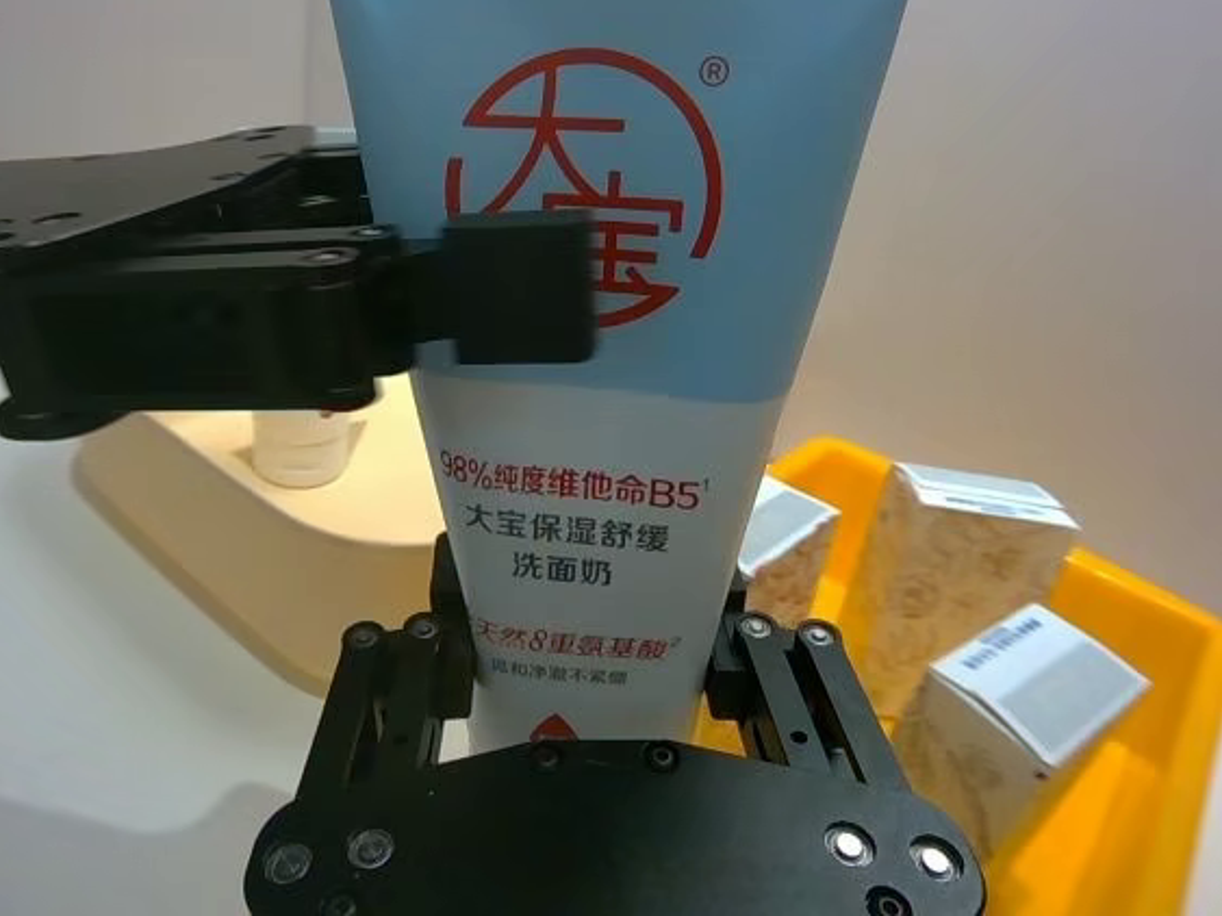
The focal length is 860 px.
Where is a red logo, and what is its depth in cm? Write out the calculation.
Pixel: (639, 194)
Edge pixels: (504, 74), (695, 258)
Apparent span = sqrt((695 - 504)^2 + (258 - 74)^2) = 265 px
Physical span ≈ 3.2 cm
Distance = focal length * physical span / apparent span = 860 * 3.2 / 265 = 10.4 cm
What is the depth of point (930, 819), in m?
0.111
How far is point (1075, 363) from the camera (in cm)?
41.6
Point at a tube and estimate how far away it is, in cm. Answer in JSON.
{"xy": [656, 59], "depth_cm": 9.5}
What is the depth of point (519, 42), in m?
0.095
